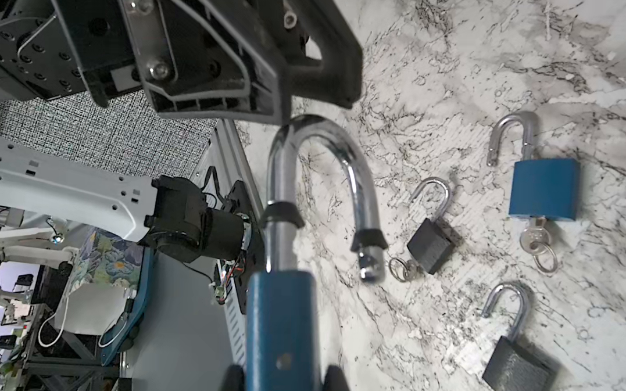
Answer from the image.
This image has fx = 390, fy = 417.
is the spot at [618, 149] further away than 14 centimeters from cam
Yep.
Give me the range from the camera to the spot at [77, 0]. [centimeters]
12.0 centimeters.
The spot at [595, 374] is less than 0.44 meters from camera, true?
Yep.
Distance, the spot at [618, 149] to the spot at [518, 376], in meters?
0.137 meters.
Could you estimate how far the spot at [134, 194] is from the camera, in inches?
17.3 inches.
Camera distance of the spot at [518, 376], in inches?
9.5 inches.
